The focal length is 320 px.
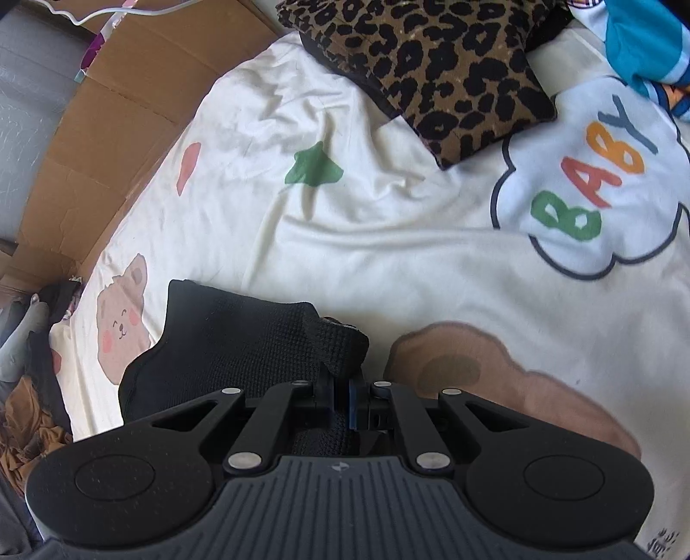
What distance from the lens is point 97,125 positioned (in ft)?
1.224

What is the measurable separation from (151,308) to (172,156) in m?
0.236

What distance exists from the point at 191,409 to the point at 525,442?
0.278 ft

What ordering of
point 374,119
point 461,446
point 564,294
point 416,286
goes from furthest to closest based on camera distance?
point 374,119 → point 416,286 → point 564,294 → point 461,446

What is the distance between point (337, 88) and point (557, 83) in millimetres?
185

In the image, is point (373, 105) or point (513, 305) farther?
point (373, 105)

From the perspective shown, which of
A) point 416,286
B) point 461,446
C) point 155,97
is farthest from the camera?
point 155,97

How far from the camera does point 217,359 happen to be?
197mm

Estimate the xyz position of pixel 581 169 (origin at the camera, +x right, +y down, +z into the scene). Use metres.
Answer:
(0.151, -0.076, 0.149)

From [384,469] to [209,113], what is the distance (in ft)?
1.525

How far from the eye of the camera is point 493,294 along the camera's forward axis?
0.523ft

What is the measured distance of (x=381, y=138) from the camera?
0.722ft

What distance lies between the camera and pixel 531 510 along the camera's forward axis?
0.038 m

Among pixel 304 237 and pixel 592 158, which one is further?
pixel 304 237

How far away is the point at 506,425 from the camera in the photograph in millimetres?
70

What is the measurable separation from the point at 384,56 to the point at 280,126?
0.132 metres

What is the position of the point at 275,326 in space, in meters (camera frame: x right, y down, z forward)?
(-0.038, 0.021, 0.181)

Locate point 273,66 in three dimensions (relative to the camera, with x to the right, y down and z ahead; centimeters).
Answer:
(-8.4, -27.9, 32.2)

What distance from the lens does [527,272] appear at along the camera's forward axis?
152mm

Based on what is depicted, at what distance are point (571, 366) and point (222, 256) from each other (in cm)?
28.8

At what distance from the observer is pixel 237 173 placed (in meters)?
0.303

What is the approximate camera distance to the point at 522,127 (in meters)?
0.152
